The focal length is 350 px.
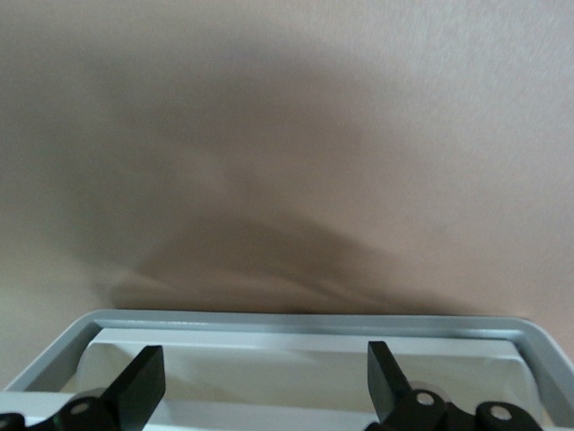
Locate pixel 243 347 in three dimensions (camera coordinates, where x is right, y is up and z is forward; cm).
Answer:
(-2.5, -7.0, 19.1)

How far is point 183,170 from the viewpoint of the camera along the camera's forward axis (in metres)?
0.182

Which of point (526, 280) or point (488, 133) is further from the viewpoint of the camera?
point (526, 280)

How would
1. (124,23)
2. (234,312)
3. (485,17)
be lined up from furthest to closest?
(234,312) > (124,23) > (485,17)

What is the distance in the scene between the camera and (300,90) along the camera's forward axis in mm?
155

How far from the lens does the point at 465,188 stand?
163 mm

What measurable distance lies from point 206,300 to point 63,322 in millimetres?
123

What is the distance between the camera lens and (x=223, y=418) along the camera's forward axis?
137mm

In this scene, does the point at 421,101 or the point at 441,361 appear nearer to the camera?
the point at 421,101

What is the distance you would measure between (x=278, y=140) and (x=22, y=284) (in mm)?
215

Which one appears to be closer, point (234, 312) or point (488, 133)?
point (488, 133)

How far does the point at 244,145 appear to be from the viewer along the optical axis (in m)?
0.171

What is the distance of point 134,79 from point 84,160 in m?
0.057

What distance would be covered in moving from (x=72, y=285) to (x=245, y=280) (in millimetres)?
125

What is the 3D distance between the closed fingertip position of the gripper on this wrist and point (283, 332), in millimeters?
35

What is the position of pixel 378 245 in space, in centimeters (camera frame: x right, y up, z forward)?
(4.7, -1.4, 18.4)

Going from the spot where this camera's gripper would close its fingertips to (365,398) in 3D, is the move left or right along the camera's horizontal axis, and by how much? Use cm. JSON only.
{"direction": "right", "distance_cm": 5.2}

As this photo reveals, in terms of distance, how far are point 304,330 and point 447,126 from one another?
12.8 centimetres

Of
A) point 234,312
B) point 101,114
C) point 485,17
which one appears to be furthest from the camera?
point 234,312

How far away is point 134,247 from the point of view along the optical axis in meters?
0.211

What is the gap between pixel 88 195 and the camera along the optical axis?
20.0 centimetres

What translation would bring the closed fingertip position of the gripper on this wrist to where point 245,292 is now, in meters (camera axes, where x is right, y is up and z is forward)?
(-0.017, 0.018, 0.048)

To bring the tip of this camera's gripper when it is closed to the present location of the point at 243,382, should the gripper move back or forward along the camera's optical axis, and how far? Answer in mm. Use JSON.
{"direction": "forward", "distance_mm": 33}

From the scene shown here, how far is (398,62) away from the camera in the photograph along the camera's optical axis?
144mm

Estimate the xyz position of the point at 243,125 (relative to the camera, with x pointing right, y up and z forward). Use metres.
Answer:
(-0.022, 0.045, 0.167)

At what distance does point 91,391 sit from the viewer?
14.7 cm
